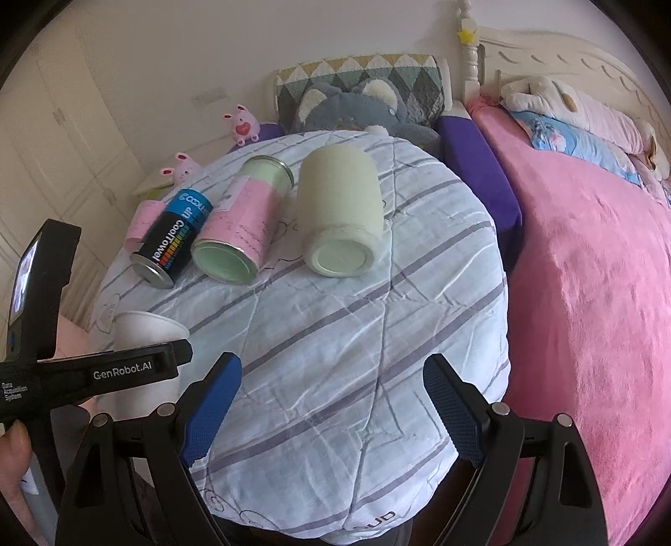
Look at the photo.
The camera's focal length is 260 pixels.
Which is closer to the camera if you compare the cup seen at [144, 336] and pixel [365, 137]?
the cup seen at [144, 336]
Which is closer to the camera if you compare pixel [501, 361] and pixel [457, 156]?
pixel [501, 361]
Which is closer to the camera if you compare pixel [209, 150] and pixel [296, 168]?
pixel [296, 168]
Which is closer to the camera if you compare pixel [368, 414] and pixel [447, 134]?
pixel [368, 414]
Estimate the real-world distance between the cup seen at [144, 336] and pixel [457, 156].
711 millimeters
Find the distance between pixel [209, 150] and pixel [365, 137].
1276 millimeters
